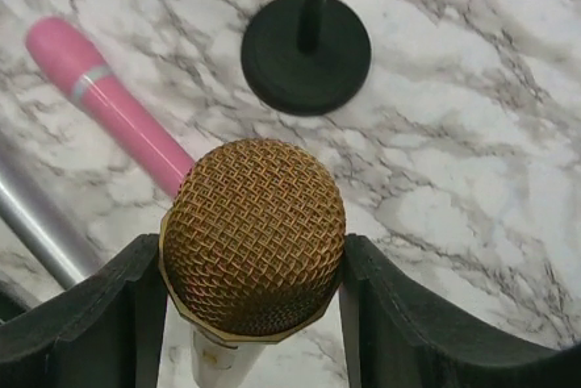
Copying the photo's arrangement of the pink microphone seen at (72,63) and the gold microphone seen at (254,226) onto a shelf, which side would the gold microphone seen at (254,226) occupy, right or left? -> right
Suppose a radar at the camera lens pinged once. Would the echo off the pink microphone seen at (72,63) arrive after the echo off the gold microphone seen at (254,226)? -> yes
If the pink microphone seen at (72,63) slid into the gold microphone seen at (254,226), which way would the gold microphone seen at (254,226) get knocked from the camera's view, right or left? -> right
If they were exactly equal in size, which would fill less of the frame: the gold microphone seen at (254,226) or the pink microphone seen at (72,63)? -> the pink microphone
